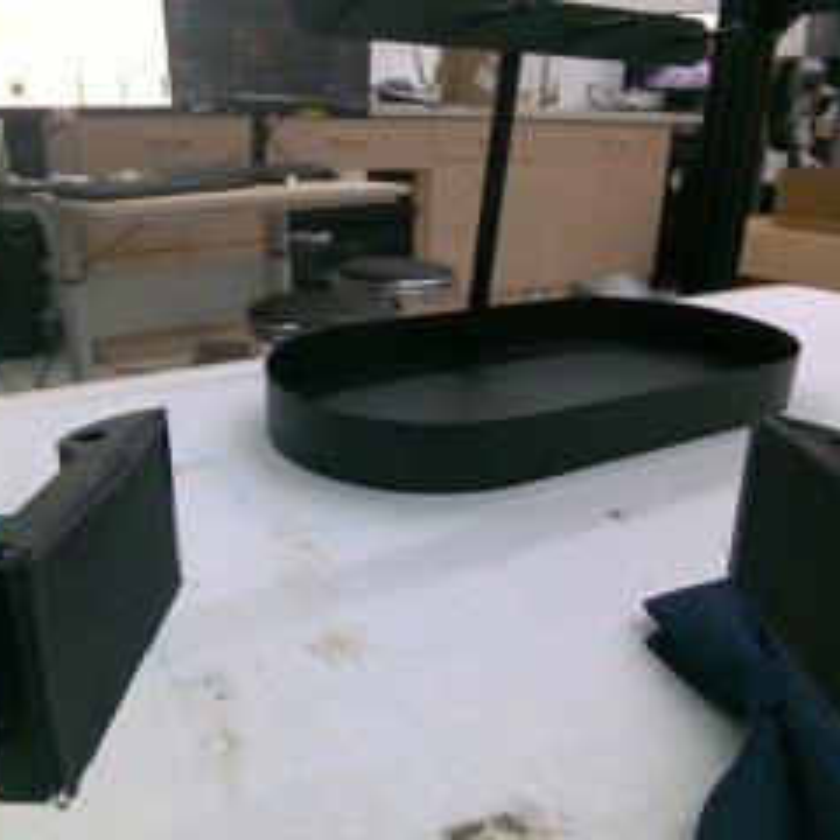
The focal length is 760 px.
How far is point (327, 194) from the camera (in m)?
1.634
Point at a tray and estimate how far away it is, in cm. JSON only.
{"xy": [498, 397], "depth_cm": 40.5}
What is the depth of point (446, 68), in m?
2.883
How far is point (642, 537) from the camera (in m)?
0.270
